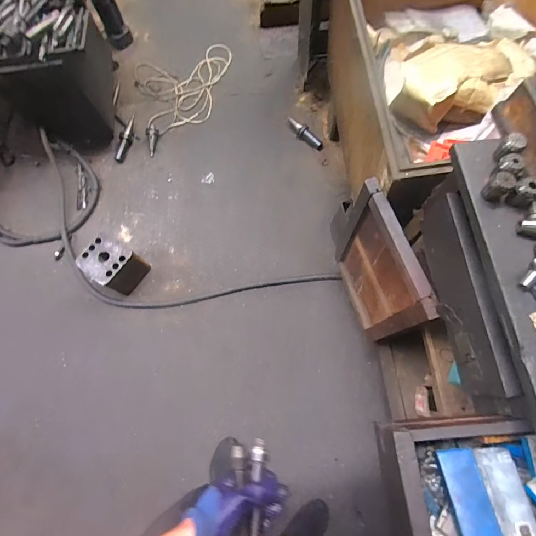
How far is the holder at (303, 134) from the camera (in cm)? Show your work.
Opposite edges: (288, 117), (320, 151)
Actual size ≈ 20.8 cm
Apparent size = √((320 - 288)² + (151 - 117)²) = 47 px
Focal length ≈ 330 px
Depth = focal length · actual size / apparent size = 330 · 20.8 / 47 = 146.0 cm
